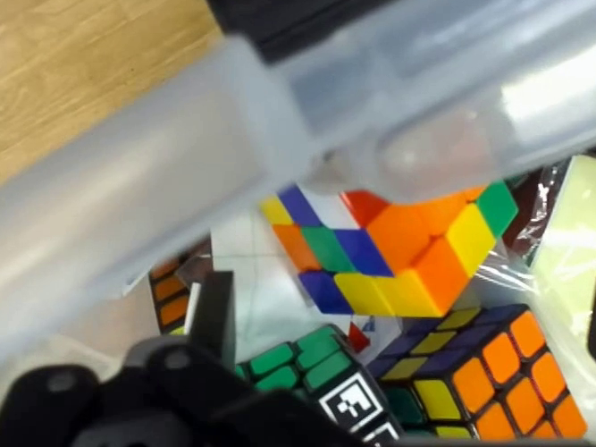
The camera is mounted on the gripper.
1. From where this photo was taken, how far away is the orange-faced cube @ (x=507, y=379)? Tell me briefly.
Looks like 24.1 cm.
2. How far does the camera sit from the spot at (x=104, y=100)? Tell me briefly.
The camera is 33.0 cm from the spot at (x=104, y=100).
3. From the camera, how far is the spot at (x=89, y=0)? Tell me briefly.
Around 31.8 cm.
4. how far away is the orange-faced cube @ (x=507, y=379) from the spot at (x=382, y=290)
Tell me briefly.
7.2 cm
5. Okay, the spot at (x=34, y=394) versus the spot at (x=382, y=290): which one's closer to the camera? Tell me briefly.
Going with the spot at (x=34, y=394).
